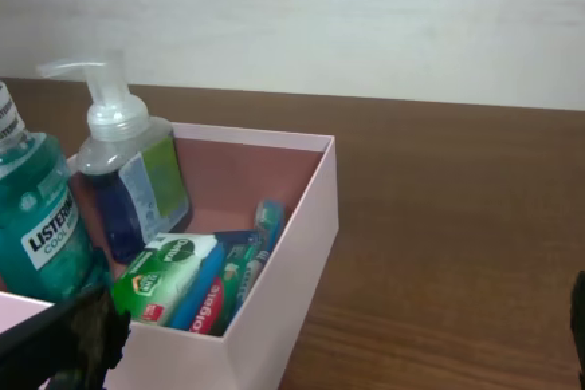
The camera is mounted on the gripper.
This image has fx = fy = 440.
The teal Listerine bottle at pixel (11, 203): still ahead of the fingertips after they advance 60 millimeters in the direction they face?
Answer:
Yep
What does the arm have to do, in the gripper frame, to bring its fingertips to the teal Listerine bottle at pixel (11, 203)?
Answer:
171 millimeters left, 54 millimeters down and 128 millimeters forward
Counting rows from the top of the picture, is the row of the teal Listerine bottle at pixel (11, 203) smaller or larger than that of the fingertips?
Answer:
Smaller
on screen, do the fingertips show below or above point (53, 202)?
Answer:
Below
